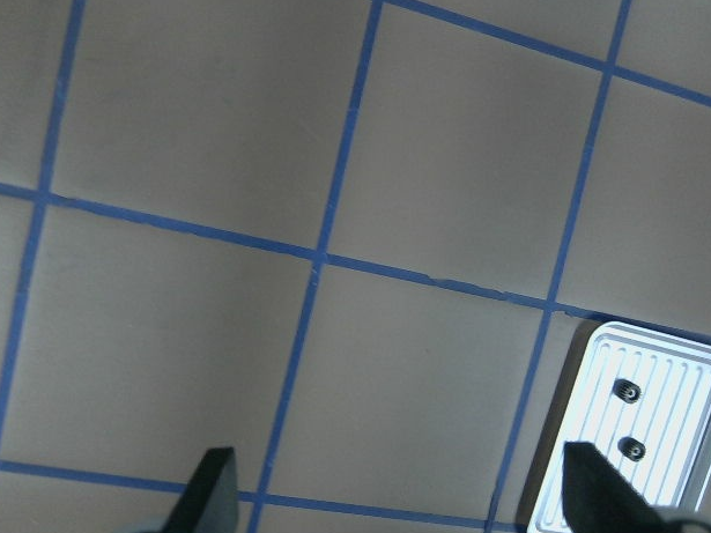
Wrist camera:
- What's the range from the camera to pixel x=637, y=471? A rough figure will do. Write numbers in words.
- twenty-three inches
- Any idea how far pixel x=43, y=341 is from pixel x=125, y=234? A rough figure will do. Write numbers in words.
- five inches
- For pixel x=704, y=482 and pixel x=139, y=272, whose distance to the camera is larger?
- pixel x=704, y=482
